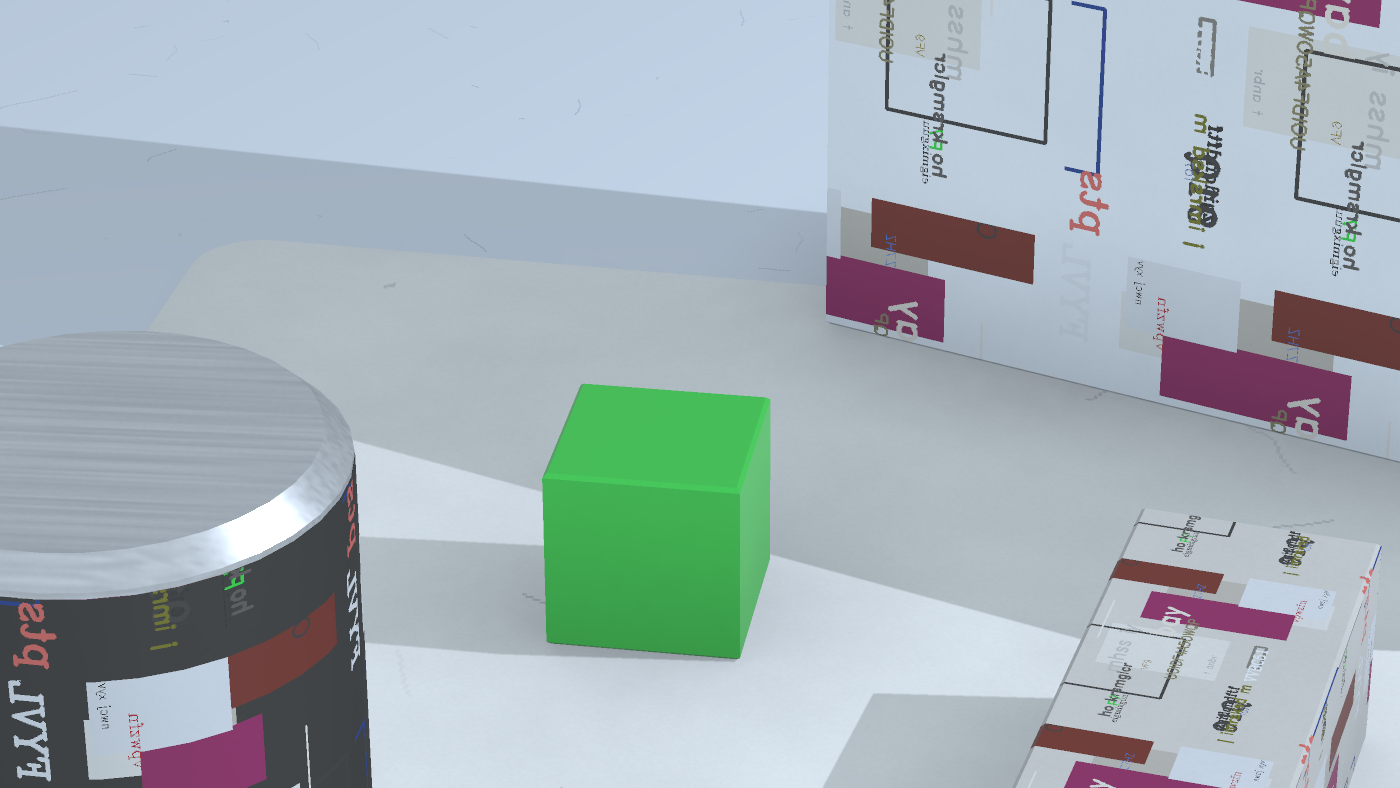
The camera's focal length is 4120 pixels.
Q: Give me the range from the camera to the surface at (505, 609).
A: 760 mm.
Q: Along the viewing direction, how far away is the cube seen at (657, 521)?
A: 732 mm.
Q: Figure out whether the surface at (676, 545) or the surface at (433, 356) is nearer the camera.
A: The surface at (676, 545).
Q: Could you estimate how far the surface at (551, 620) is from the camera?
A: 746 mm.
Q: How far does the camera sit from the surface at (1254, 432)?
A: 818 mm.
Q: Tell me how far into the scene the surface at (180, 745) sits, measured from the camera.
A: 575 mm.
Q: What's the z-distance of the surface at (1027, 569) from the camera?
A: 771 mm.
